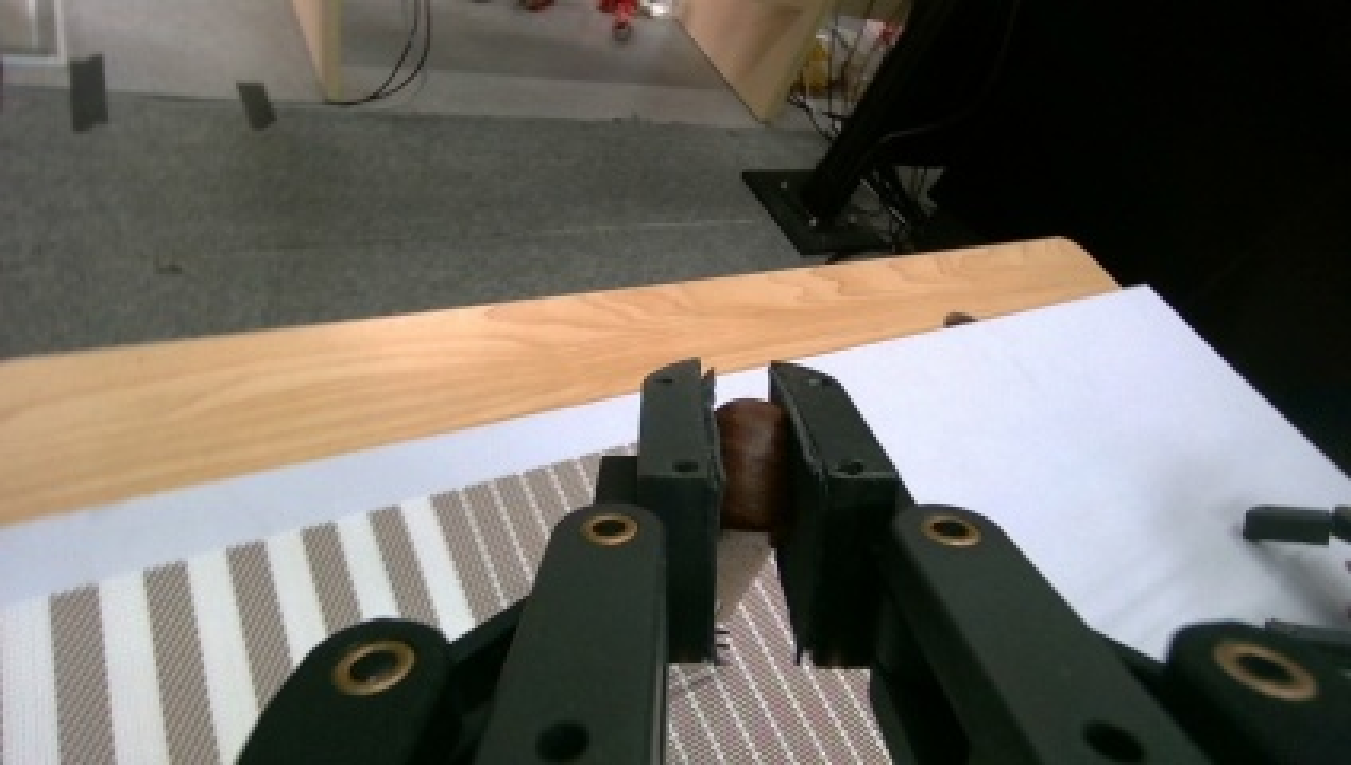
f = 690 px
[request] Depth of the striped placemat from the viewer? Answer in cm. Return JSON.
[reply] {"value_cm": 20.8}
